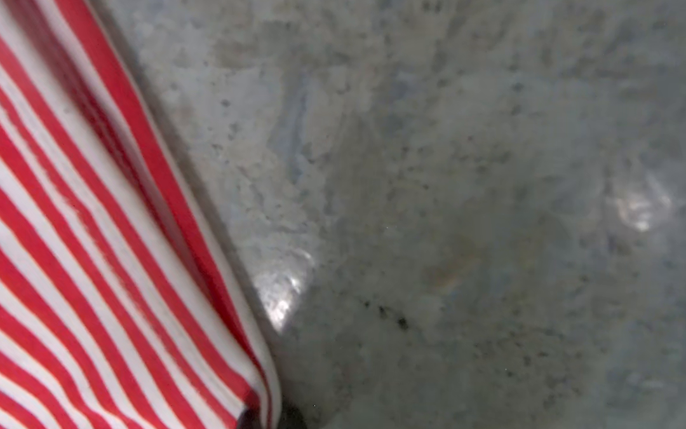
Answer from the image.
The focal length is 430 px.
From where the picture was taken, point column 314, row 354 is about three inches away.
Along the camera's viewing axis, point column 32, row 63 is three inches out.
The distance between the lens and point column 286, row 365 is four inches.
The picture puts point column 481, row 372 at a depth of three inches.
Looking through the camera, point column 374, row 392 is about three inches away.
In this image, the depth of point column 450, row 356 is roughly three inches.
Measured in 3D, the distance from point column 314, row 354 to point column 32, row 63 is three inches.
